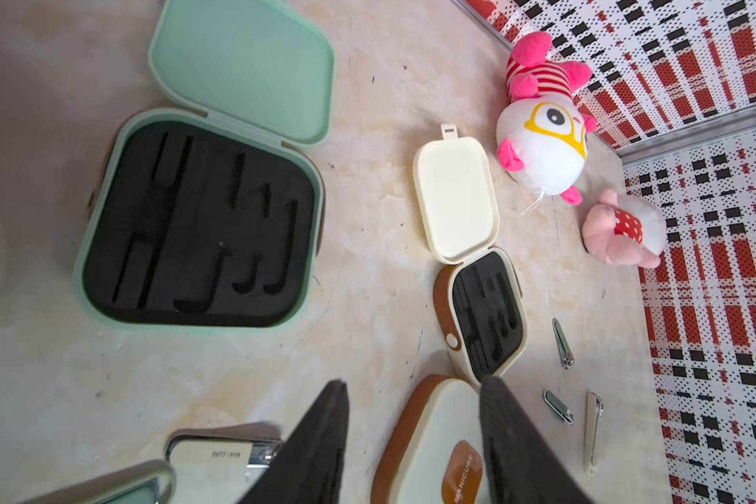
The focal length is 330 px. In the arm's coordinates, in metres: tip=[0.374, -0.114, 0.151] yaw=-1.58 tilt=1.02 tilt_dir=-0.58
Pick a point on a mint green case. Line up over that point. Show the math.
Mint green case: at (201, 226)
Going straight down, the gripper lands at: (262, 363)
Error right in the image ≈ -0.045 m
Error up in the image ≈ 0.066 m
Image right, in the arm's axes = (cos(yaw), sin(yaw)) = (cos(-1.58), sin(-1.58)) = (-0.009, -1.000)
Image up, in the arm's axes = (-sin(yaw), cos(yaw)) = (1.000, -0.009)
Move = error right · image right + error up · image up = -0.045 · (-0.009, -1.000) + 0.066 · (1.000, -0.009) = (0.066, 0.044) m
Goal = tip + move = (0.374, -0.114) + (0.066, 0.044) = (0.440, -0.070) m
Distance to move = √(0.066² + 0.044²) = 0.079 m
Lined up to begin with (within 0.02 m)? 0.079 ≥ 0.02, so no
